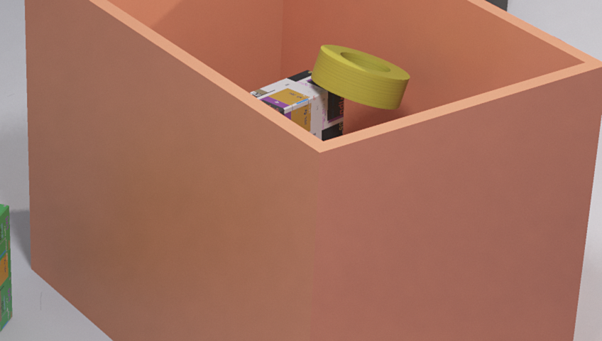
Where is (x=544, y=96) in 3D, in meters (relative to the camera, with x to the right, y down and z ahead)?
(0.132, -0.040, 1.088)

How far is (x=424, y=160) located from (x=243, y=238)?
11.0cm

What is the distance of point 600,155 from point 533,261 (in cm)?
36.9

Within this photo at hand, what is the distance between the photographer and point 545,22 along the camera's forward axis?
1.708 m

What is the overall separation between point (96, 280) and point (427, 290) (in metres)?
0.244

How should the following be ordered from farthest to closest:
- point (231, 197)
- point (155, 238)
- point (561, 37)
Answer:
point (561, 37) > point (155, 238) > point (231, 197)

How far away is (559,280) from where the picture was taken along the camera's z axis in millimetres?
1163

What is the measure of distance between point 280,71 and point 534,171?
301 millimetres

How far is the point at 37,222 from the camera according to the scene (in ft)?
4.228

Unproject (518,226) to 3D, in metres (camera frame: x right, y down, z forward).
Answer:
(0.122, 0.031, 1.120)

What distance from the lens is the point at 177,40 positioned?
129.9 centimetres

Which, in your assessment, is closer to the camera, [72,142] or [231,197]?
[231,197]

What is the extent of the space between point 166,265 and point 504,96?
9.03 inches

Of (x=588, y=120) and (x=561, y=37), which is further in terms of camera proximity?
(x=561, y=37)

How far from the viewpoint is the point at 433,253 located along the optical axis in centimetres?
108.6

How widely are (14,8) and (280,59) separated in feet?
1.322

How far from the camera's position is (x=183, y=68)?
109.0 cm

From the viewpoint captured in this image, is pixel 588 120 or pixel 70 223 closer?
pixel 588 120

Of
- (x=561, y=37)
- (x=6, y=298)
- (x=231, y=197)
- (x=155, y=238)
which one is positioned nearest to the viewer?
(x=231, y=197)

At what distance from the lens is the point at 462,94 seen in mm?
1208

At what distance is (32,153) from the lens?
1.270m

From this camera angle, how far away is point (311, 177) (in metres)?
1.014

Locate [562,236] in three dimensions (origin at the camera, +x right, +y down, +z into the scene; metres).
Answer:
(0.150, 0.038, 1.148)
